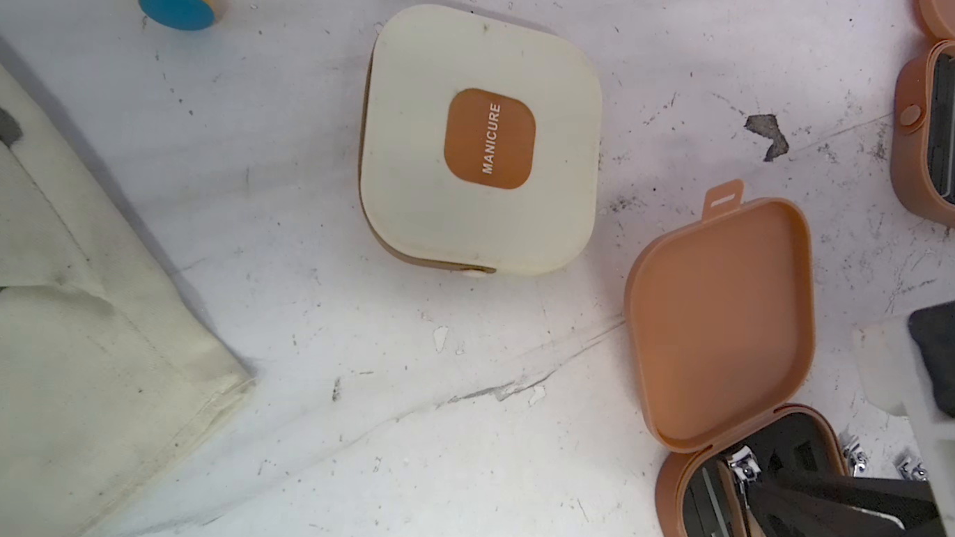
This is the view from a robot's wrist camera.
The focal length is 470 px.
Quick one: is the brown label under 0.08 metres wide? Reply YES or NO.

YES

